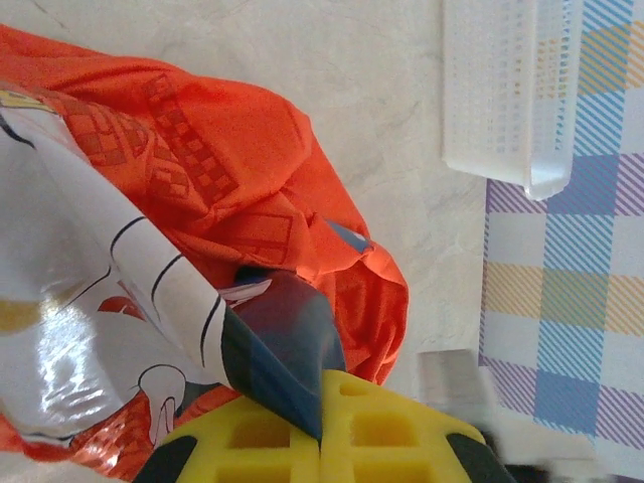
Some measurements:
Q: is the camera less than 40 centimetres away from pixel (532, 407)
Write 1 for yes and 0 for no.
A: 0
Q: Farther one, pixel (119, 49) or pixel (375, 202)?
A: pixel (375, 202)
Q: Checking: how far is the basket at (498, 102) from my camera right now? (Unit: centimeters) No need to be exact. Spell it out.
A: forty centimetres
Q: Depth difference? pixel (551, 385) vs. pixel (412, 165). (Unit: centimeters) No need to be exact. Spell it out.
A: twenty-three centimetres
